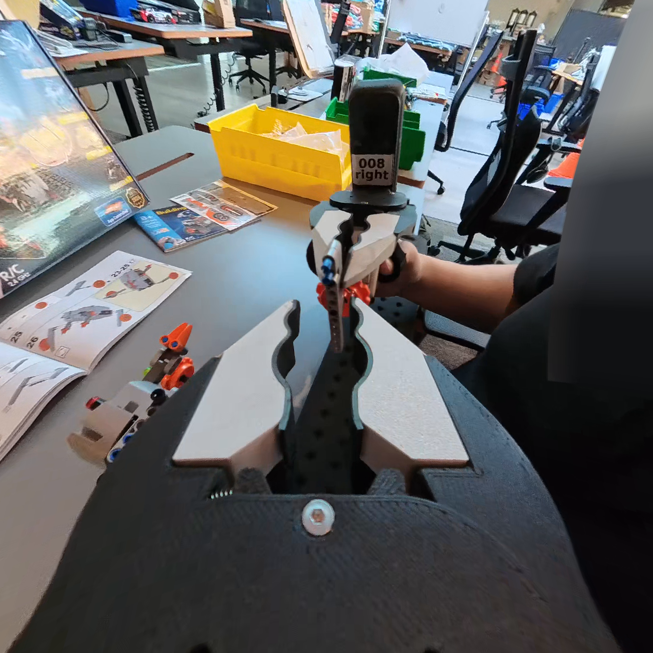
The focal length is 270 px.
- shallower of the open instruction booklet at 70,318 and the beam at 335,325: the beam
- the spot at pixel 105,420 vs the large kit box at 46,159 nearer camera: the spot at pixel 105,420
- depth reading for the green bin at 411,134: 29.2 inches
